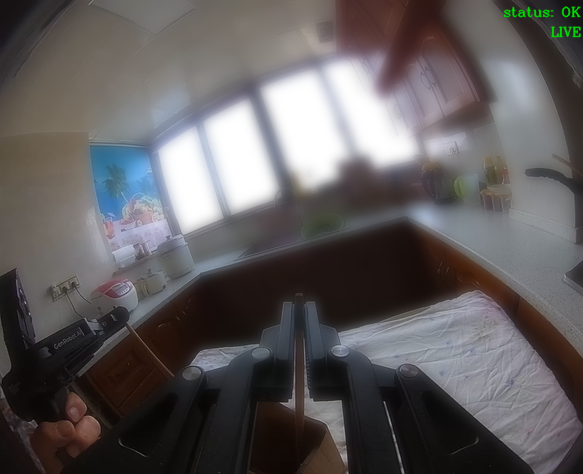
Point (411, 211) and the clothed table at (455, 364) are 111 cm apart.
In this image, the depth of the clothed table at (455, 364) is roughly 27 cm.
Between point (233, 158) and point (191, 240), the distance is 93 cm.
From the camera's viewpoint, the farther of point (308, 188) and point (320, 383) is point (308, 188).
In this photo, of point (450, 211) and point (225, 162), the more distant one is point (225, 162).
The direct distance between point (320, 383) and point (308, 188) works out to 182 cm.
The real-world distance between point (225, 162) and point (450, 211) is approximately 197 cm.
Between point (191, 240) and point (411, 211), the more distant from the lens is point (191, 240).
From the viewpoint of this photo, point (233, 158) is 201 cm away.
